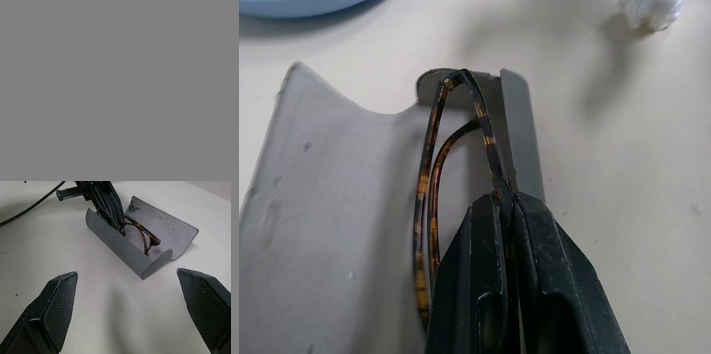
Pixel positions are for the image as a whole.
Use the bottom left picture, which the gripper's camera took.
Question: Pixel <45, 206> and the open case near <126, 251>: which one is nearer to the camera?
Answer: the open case near <126, 251>

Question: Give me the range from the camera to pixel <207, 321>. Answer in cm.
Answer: around 7.0 cm

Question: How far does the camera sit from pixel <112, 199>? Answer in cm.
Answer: around 21.7 cm

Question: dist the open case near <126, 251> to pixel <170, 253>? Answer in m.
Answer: around 0.063 m

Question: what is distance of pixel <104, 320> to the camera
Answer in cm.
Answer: around 15.1 cm

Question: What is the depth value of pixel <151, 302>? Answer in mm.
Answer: around 168 mm

